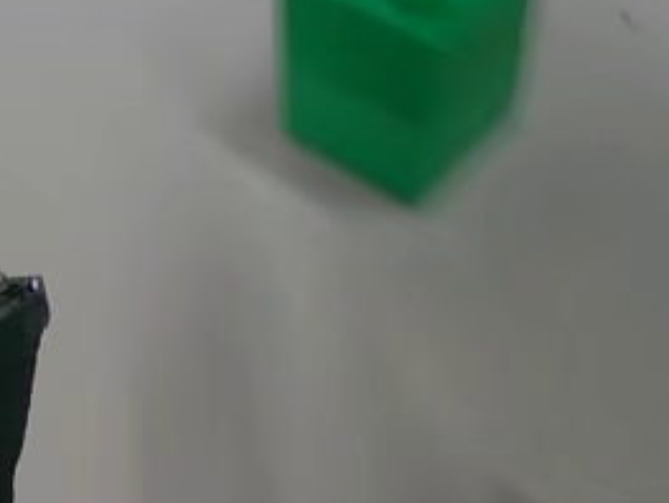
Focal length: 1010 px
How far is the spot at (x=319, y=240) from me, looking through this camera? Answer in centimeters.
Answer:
Roughly 18 centimeters.
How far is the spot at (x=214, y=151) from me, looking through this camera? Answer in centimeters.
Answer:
Roughly 19 centimeters.
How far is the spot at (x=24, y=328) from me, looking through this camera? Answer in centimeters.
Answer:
Roughly 9 centimeters.
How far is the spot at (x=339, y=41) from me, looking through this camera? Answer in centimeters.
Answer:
Roughly 16 centimeters.
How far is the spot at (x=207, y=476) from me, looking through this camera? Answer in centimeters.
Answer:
Roughly 15 centimeters.
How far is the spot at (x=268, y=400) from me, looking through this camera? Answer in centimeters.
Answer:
Roughly 15 centimeters.
